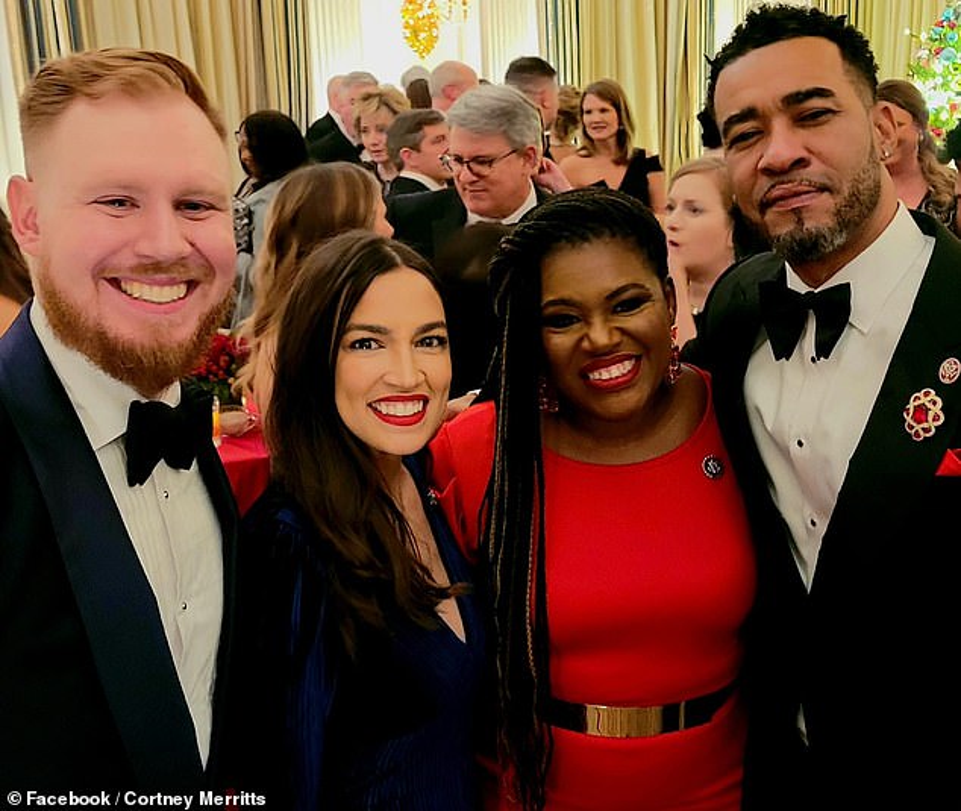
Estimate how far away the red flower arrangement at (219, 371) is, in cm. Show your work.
Opposite edges: (243, 338), (212, 395)
Physical size ≈ 22.4 cm
Size in pixels = √((243 − 212)² + (395 − 338)²) = 65 px
Focal length ≈ 920 px
Distance from the camera = focal length × physical size ÷ size in pixels = 920 × 22.4 ÷ 65 = 317.0 cm
